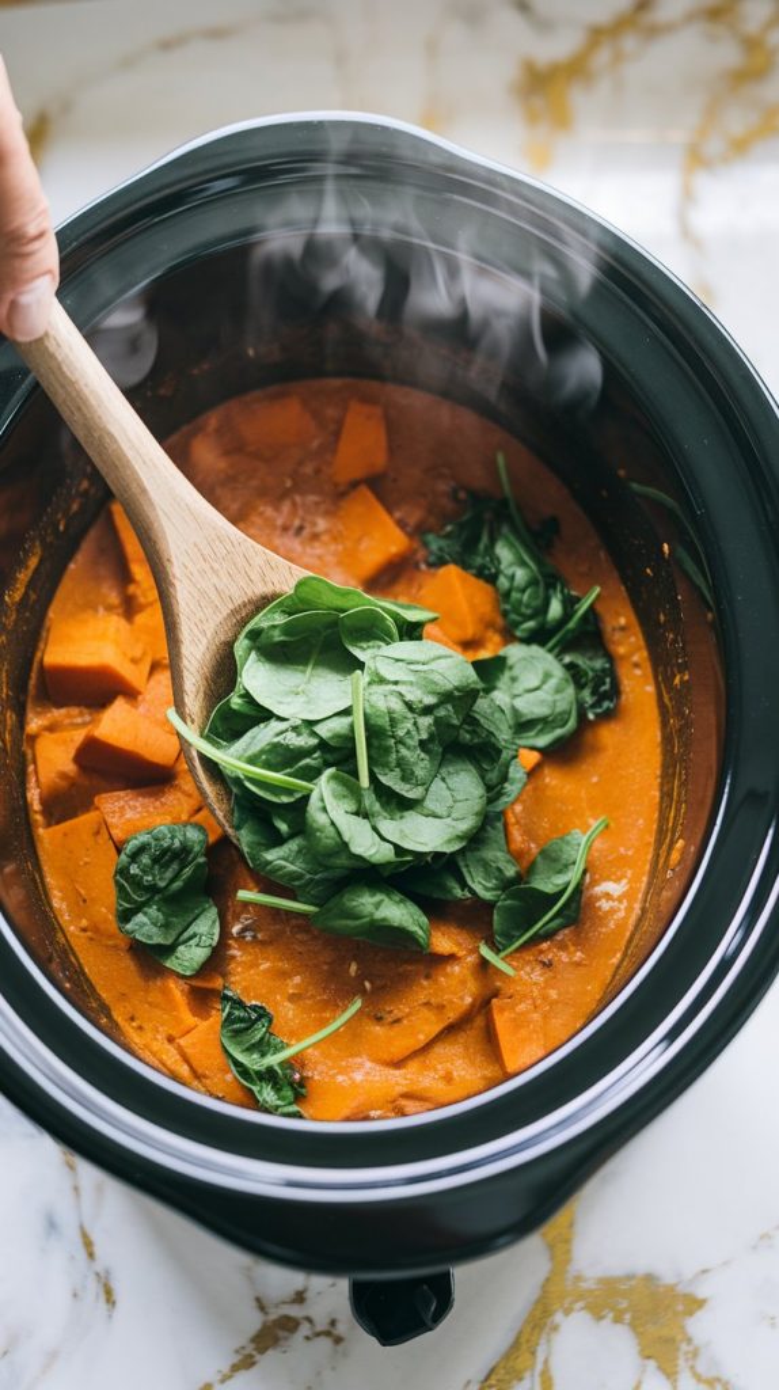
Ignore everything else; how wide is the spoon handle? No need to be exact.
2 cm
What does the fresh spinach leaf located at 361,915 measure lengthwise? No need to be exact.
6 cm
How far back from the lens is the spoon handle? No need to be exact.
58 cm
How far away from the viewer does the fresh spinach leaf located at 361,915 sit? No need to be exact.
57 cm
